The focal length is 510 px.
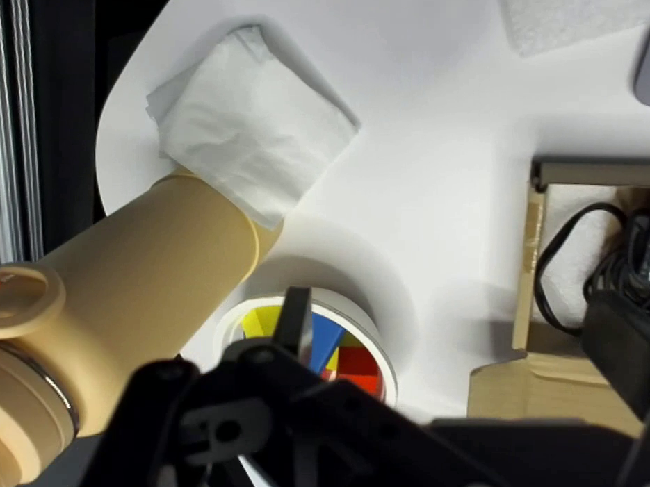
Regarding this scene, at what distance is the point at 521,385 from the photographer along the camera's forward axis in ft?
1.158

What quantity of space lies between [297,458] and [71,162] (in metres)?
0.435

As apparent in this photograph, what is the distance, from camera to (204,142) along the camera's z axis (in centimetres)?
33.2

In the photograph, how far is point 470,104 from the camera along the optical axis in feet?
1.052

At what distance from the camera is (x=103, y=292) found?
0.862ft

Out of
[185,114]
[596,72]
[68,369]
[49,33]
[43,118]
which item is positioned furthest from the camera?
[43,118]

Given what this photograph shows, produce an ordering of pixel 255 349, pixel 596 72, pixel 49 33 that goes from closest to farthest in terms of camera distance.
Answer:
pixel 255 349
pixel 596 72
pixel 49 33

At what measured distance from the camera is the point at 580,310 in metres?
0.348

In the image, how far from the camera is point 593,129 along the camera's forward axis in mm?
305

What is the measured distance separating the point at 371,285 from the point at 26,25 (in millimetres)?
323

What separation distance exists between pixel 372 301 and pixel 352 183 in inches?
4.21

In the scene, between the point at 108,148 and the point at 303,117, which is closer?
the point at 303,117

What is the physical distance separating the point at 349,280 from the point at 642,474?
1.158 feet

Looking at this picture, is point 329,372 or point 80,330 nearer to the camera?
point 80,330

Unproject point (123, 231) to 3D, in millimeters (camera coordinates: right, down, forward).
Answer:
(-115, -7, 298)

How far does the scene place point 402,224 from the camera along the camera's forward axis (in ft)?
1.246

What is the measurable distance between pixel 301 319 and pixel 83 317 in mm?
158

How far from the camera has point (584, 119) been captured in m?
0.304

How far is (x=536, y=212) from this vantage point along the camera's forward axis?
300 mm

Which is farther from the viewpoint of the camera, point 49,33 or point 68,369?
point 49,33

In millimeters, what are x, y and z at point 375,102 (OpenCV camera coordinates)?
(34, -94, 340)

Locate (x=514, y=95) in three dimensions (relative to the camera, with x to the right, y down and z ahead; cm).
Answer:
(11.7, -9.1, 31.0)

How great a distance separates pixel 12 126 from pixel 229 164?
20.8 cm
